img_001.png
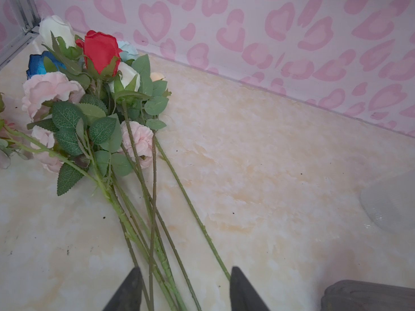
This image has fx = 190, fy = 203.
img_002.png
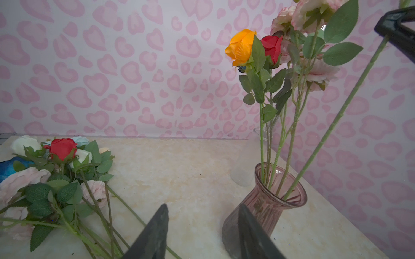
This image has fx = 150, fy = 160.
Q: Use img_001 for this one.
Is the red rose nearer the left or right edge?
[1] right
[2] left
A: [2] left
